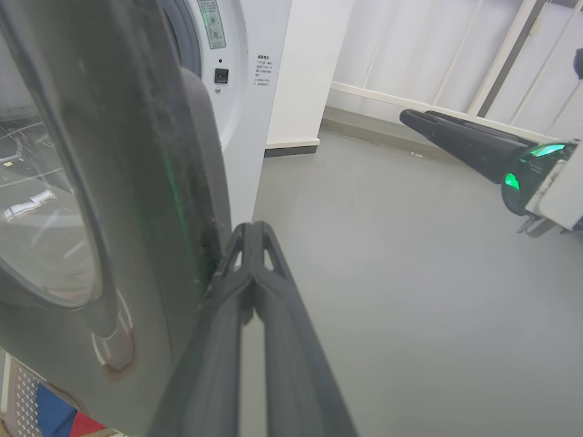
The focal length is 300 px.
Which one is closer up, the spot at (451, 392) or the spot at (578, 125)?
The spot at (451, 392).
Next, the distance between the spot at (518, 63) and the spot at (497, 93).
Approx. 0.16 m.
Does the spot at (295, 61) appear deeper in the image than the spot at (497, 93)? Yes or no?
No.
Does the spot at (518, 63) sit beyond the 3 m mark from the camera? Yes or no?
No.
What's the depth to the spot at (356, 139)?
Approx. 1.79 m.
